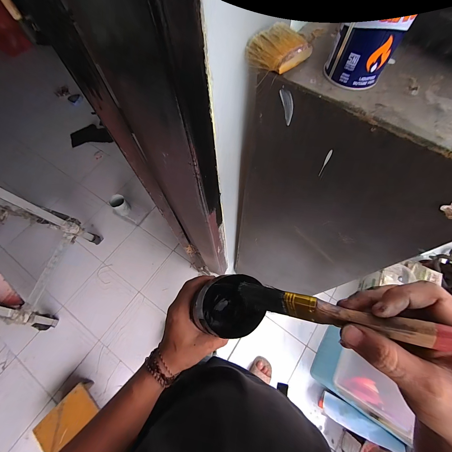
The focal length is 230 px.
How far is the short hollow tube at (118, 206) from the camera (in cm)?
134.2
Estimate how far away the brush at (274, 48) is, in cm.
29.0
